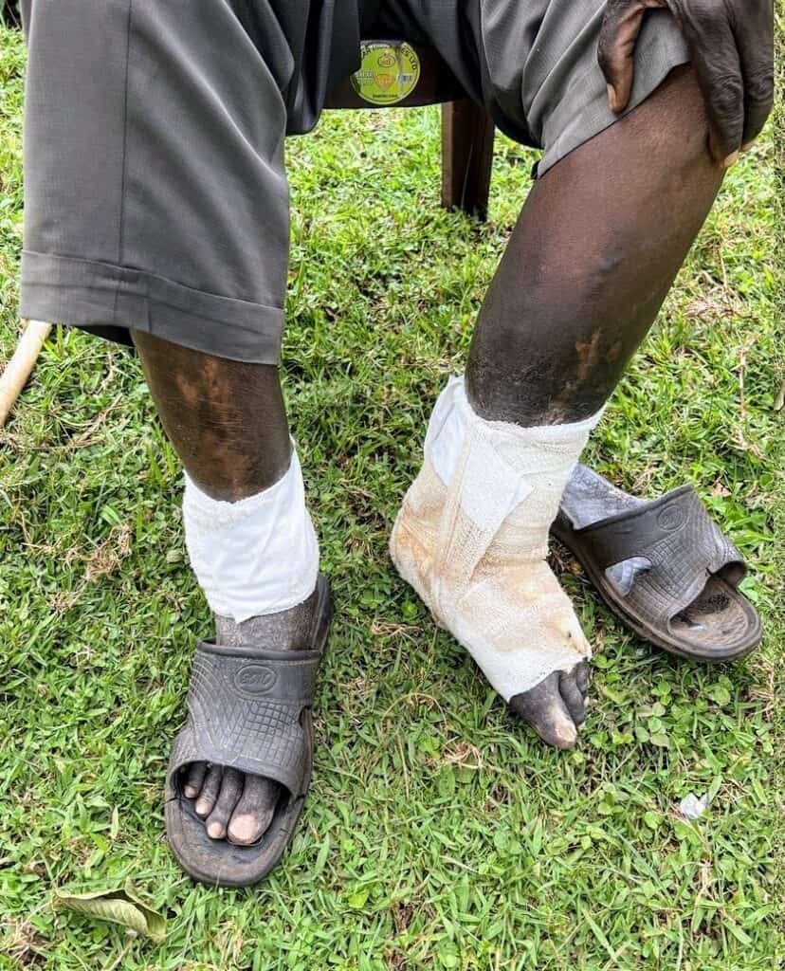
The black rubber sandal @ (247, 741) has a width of 3.8 in.
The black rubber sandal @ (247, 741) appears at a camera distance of 40.4 in.
